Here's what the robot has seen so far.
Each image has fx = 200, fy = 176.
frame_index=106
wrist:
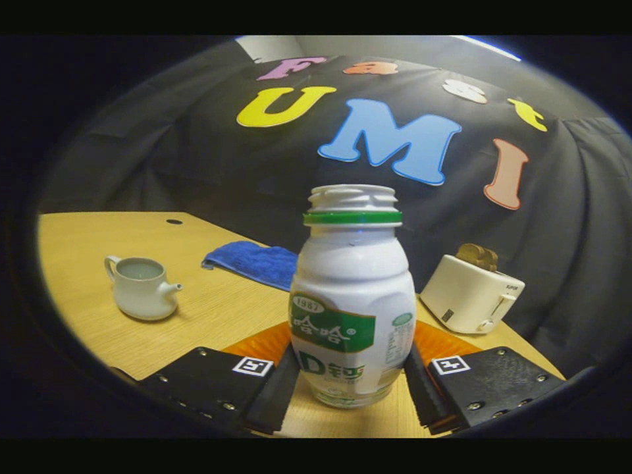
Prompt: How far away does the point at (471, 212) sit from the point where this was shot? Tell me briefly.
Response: It's roughly 17.1 inches from the lens.

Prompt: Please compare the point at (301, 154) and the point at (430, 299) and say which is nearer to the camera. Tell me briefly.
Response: The point at (430, 299) is closer.

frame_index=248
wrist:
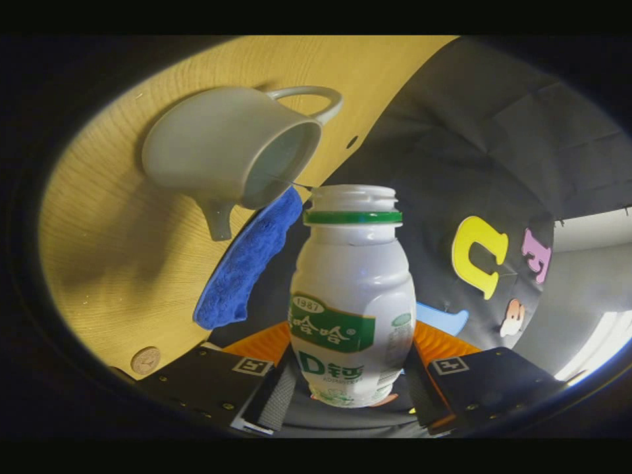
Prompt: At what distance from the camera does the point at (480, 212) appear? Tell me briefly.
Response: Depth: 22.1 inches.

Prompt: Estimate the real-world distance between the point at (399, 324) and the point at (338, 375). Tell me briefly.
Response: Somewhere around 1.8 inches.

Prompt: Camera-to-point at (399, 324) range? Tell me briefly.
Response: Looks like 2.9 inches.

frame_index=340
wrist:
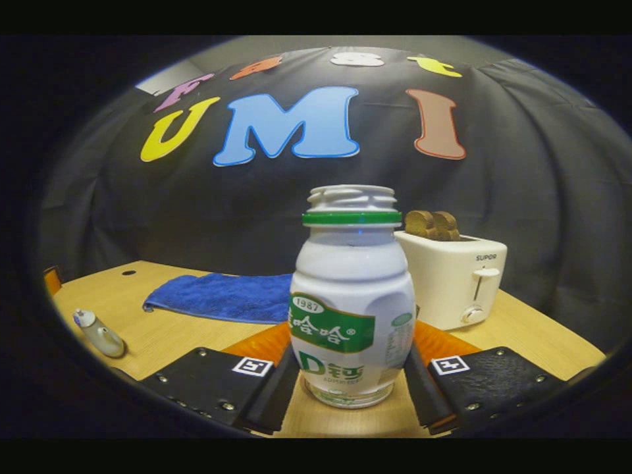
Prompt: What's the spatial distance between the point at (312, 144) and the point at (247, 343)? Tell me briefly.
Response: They're about 17.0 inches apart.

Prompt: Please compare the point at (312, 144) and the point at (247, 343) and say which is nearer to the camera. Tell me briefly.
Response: The point at (247, 343), I think.

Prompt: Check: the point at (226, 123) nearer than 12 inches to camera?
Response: no

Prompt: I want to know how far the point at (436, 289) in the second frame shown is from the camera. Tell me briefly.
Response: Somewhere near 23.1 inches.

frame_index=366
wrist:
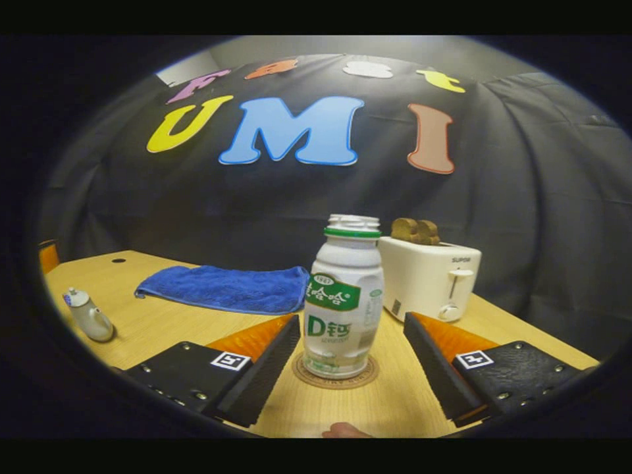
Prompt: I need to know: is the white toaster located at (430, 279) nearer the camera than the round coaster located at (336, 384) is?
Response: no

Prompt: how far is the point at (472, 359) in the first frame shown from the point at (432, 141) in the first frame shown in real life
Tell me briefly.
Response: Straight line: 23.7 inches.

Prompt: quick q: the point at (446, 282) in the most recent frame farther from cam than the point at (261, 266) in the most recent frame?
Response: no

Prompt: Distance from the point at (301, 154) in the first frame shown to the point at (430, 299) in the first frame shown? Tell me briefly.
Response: The distance is about 21.5 inches.

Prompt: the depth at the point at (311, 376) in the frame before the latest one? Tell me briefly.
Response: It's 3.4 inches away.

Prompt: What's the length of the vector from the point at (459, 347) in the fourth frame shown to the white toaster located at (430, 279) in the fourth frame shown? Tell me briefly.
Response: roughly 7.3 inches

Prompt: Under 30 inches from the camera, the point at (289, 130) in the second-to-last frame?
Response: yes

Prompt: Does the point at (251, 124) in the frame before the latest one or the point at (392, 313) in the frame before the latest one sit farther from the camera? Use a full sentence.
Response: The point at (251, 124) in the frame before the latest one is the farther one.

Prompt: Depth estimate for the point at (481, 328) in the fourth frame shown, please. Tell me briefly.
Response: Around 8.0 inches.

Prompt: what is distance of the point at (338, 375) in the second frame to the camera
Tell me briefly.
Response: 3.0 inches.

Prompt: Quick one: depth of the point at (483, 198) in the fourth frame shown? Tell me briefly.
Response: 16.3 inches.

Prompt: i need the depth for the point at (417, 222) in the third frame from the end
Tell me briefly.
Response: Somewhere near 24.2 inches.

